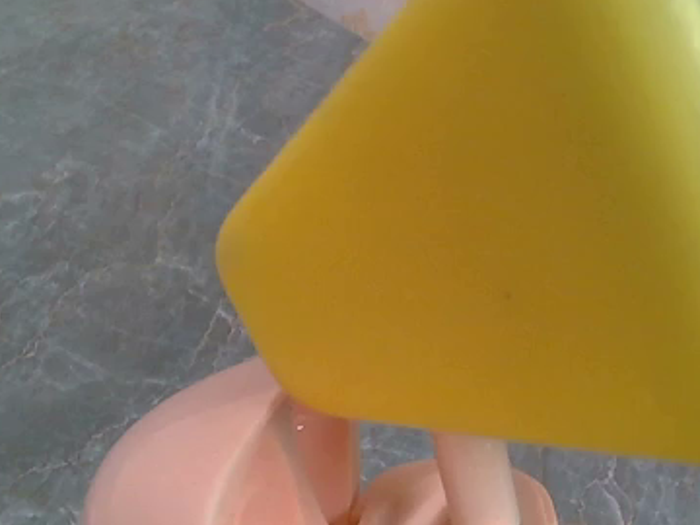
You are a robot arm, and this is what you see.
Query: How far is the point at column 492, row 461 from me, looking through this camera in cm? Round it.
Result: 7 cm
Query: distance from camera to the point at column 251, row 401 in cm? Round it.
Result: 6 cm
Query: Estimate how far from the lens the point at column 312, row 4 is. Report lengths in cm. Round it.
Result: 78 cm
Query: From where the camera is, is the point at column 646, row 253 the more distant one compared to the point at column 179, row 107?
Result: no
Query: Give me the range from the camera to the point at column 135, row 185. Report lengths in cm. Round it.
Result: 44 cm
